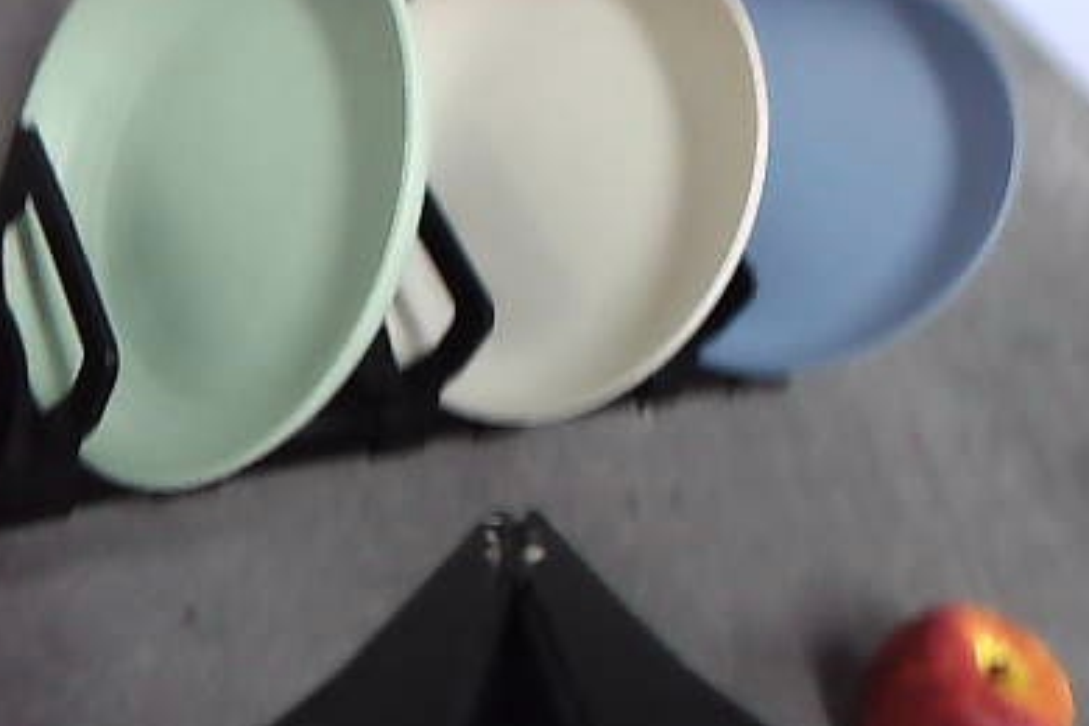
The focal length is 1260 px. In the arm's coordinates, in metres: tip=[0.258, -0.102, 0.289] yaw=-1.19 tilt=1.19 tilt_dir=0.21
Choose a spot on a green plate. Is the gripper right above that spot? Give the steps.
Green plate: pixel (224, 177)
Spot straight below the gripper: below the picture
Gap right in the picture ≈ -0.028 m
Gap up in the picture ≈ 0.255 m
Picture right, in the arm's axes = (cos(yaw), sin(yaw)) = (cos(-1.19), sin(-1.19)) = (0.372, -0.928)
Picture up, in the arm's axes = (-sin(yaw), cos(yaw)) = (0.928, 0.372)
Move = gap right × picture right + gap up × picture up = -0.028 × (0.372, -0.928) + 0.255 × (0.928, 0.372) = (0.226, 0.121) m
New position = tip + move = (0.258, -0.102) + (0.226, 0.121) = (0.484, 0.019) m
Length of the move = √(0.226² + 0.121²) = 0.256 m
Lined up (within 0.02 m)? 0.256 ≥ 0.02, so no
